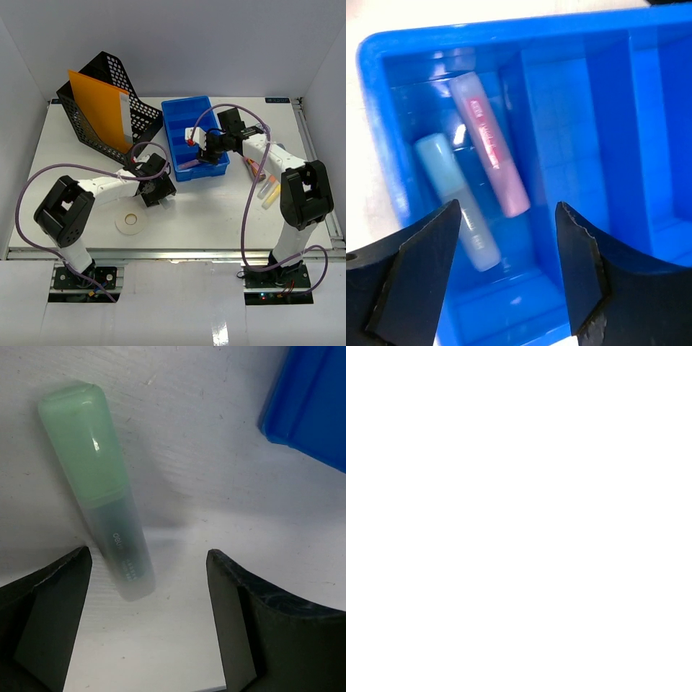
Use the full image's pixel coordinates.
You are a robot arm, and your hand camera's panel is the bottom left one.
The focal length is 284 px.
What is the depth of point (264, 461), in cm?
16.2
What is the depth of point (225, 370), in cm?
12.5
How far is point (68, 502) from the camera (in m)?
0.133
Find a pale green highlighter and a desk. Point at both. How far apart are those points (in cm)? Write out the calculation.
Pale green highlighter: pixel (96, 484), depth ~ 11.6 cm
Desk: pixel (235, 484), depth ~ 16.3 cm
Offset across the image ~ 7.0 cm
Depth offset = 16.3 - 11.6 = 4.7 cm
Straight-line distance = sqrt(offset across the image**2 + depth offset**2) = sqrt(7.0**2 + 4.7**2) = 8.4 cm
